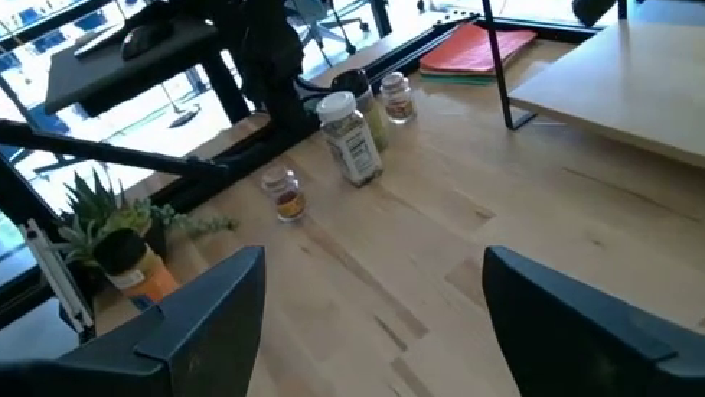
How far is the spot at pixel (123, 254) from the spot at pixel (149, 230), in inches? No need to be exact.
My estimate is 5 inches.
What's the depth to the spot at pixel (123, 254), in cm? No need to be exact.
It's roughly 43 centimetres from the lens.
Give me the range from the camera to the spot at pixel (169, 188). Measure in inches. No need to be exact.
Maybe 27 inches.
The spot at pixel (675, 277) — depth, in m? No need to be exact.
About 0.36 metres from the camera.
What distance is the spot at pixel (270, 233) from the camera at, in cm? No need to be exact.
It's 56 centimetres away.
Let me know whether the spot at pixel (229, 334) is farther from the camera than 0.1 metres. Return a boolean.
false
